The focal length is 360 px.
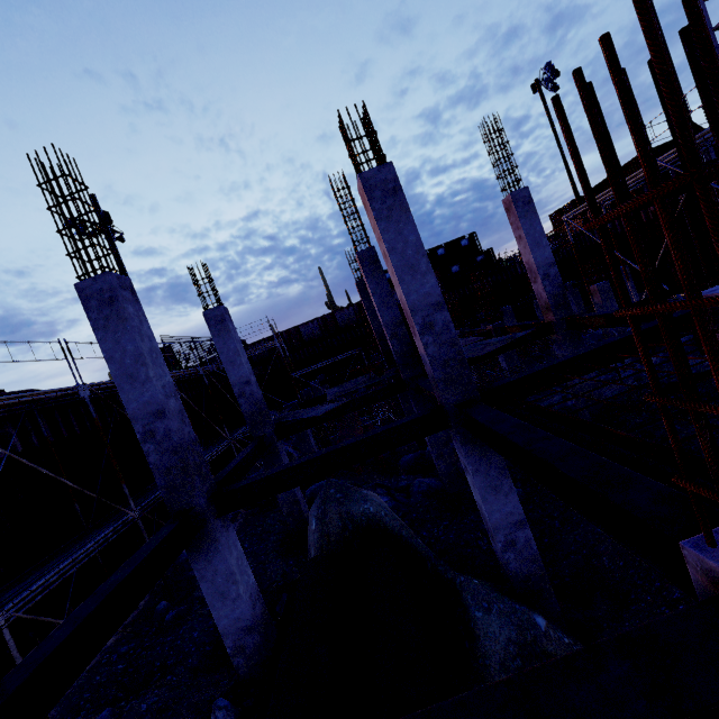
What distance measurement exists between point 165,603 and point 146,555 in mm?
6883

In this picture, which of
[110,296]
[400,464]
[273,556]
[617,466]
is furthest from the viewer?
[400,464]

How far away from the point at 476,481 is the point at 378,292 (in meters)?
6.50

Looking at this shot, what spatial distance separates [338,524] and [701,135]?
1208 centimetres

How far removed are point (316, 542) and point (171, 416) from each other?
4711mm

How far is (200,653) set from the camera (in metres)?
7.78

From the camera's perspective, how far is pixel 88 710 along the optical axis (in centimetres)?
682

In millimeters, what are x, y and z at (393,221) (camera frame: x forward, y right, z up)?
(5941, 566, 2274)

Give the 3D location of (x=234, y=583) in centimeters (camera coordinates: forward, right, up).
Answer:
(614, -214, -383)

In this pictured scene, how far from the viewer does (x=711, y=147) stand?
30.3 feet

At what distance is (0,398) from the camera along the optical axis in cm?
784

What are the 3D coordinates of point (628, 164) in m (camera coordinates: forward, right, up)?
(22.00, 16.47, 11.93)

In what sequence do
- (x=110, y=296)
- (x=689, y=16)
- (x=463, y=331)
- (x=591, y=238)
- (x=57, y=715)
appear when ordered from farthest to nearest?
(x=591, y=238)
(x=463, y=331)
(x=57, y=715)
(x=110, y=296)
(x=689, y=16)

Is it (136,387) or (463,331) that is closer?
(136,387)

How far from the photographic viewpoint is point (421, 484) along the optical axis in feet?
41.3

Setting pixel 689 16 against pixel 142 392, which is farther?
pixel 142 392

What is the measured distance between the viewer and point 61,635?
3.41 m

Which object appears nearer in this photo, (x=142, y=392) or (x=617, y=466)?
(x=617, y=466)

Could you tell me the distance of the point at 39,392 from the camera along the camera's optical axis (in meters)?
8.83

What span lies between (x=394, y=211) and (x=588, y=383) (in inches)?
353

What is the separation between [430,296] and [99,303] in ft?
17.9

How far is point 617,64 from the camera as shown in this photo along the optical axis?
3.96 feet

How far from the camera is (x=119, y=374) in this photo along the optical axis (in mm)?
5965
